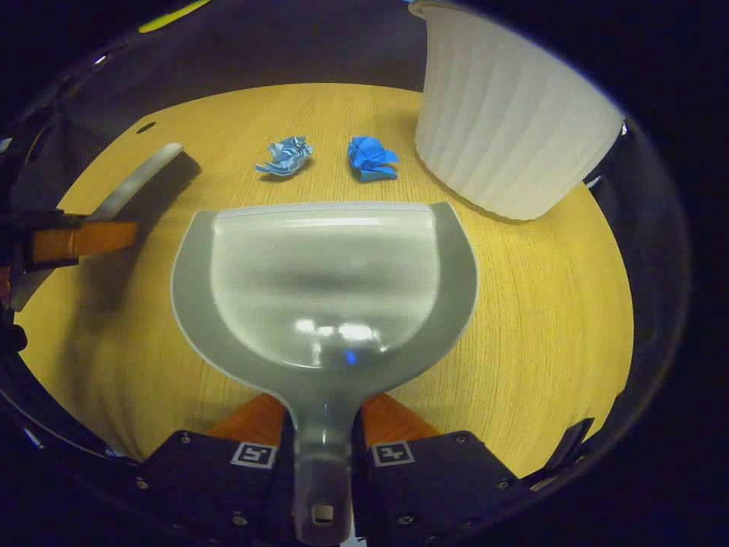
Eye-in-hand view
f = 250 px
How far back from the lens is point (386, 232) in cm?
roughly 17.9 centimetres
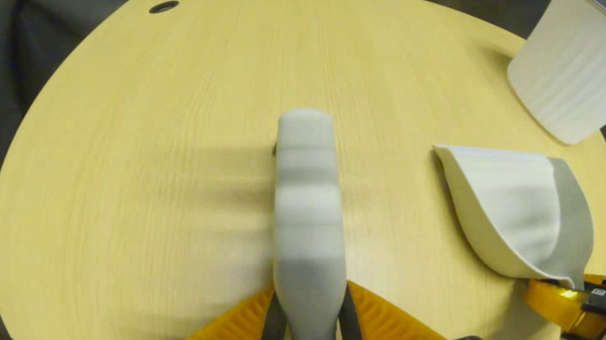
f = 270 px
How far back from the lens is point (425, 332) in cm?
roughly 8.0 centimetres
